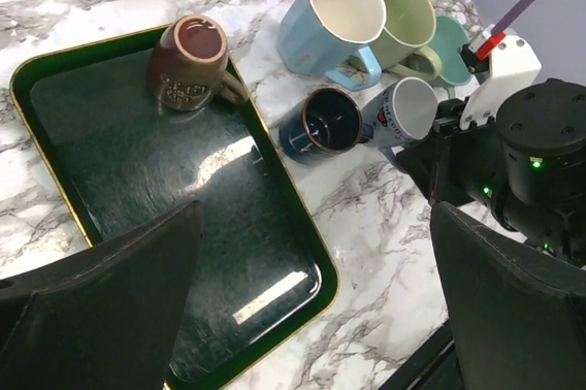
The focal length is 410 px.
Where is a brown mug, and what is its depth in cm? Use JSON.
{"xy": [191, 63], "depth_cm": 31.8}
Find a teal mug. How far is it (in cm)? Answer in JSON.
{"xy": [449, 53], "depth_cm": 54.5}
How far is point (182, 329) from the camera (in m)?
0.354
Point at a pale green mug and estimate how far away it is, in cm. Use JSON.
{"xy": [408, 11], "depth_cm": 48.0}
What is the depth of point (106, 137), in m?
0.357
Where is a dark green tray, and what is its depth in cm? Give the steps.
Location: (124, 218)
Opposite edges: (100, 43), (266, 354)
Size in the image = sqrt((266 - 100)^2 + (354 - 43)^2) = 353 px
Physical size ≈ 31.9 cm
Distance from the camera = focal length * physical size / size in the image = 410 * 31.9 / 353 = 37.1 cm
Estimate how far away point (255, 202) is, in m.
0.409
